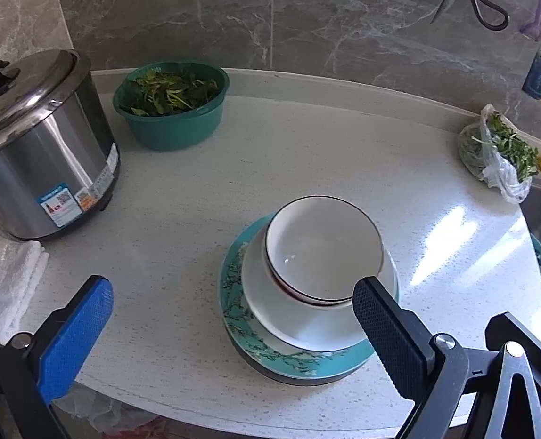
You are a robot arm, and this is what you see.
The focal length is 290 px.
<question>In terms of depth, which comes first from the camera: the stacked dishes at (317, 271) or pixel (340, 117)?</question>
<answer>the stacked dishes at (317, 271)</answer>
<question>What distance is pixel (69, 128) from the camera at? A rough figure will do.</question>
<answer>approximately 23 centimeters</answer>
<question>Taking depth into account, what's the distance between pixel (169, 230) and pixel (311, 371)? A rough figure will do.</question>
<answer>approximately 23 centimeters</answer>
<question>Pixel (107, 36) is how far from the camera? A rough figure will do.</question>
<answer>approximately 41 centimeters</answer>
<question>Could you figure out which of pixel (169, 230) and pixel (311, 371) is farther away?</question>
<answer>pixel (169, 230)</answer>
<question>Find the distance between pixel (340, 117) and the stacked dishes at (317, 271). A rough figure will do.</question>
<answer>approximately 36 centimeters</answer>
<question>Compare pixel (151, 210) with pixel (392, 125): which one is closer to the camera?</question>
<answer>pixel (151, 210)</answer>
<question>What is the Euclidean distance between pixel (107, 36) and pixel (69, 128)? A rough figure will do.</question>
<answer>approximately 33 centimeters</answer>
